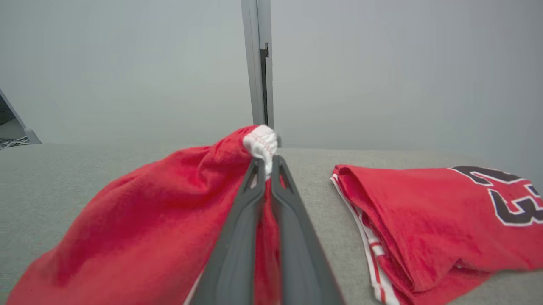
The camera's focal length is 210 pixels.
From the camera's viewpoint, is the spot at pixel (64, 169) closer in than the spot at pixel (123, 39)? (yes/no)
Answer:
Yes
How far back from the lens is the spot at pixel (491, 192)? Roughly is fine. Say it as you would aloud.
Answer:
Twenty-one centimetres
Check whether the distance from the camera to the spot at pixel (400, 160) exceeds 20 centimetres. (yes/no)
Answer:
Yes
When you look at this photo, can you tell me which of the two, the spot at pixel (464, 259) or the spot at pixel (51, 152), is positioned farther away from the camera that took it?
Answer:
The spot at pixel (51, 152)
